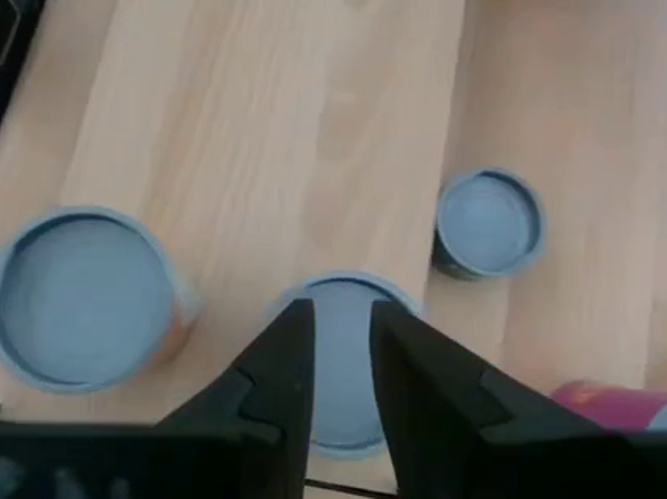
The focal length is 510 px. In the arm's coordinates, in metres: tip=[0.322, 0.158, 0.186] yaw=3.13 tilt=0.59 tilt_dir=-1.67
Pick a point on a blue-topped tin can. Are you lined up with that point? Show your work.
Blue-topped tin can: pixel (338, 353)
Where the gripper would land: (289, 351)
Offset right in the picture ≈ 0.011 m
Offset up in the picture ≈ -0.003 m
Picture right, in the arm's axes = (cos(yaw), sin(yaw)) = (cos(3.13), sin(3.13)) = (-1.000, 0.012)
Picture up, in the arm's axes = (-sin(yaw), cos(yaw)) = (-0.012, -1.000)
Move = offset right · picture right + offset up · picture up = 0.011 · (-1.000, 0.012) + (-0.003) · (-0.012, -1.000) = (-0.011, 0.003) m
Target = tip + move = (0.322, 0.158) + (-0.011, 0.003) = (0.311, 0.161) m
Distance to move = √((-0.011)² + 0.003²) = 0.011 m
Lined up (within 0.02 m)? 0.011 < 0.02, so yes
